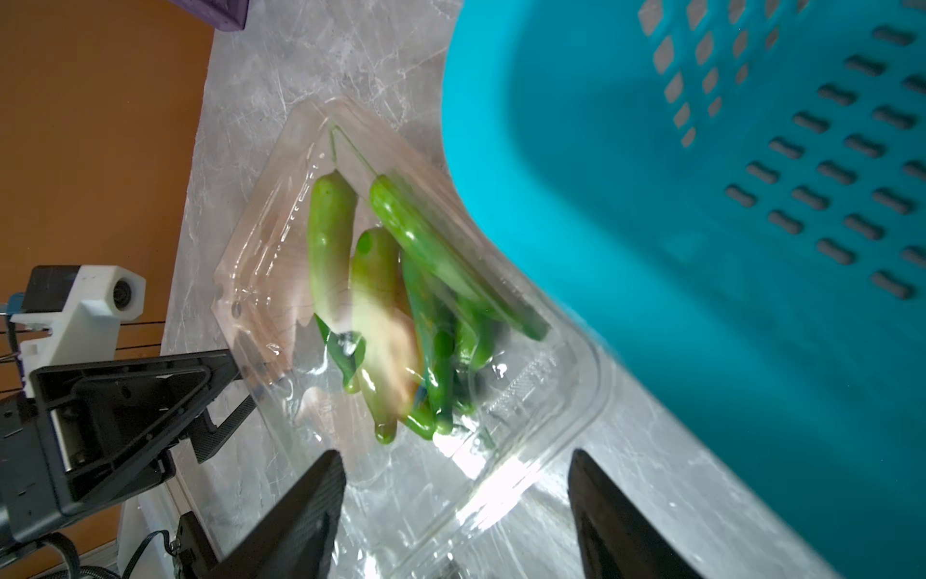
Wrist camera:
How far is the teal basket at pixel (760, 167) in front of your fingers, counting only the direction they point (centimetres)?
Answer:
Approximately 5.6 centimetres
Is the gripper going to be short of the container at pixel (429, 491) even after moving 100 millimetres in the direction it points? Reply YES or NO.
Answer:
NO
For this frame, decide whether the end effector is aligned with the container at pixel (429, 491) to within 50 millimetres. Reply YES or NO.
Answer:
NO
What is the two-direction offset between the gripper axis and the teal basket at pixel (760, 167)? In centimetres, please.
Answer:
10.6 centimetres right, 7.1 centimetres up
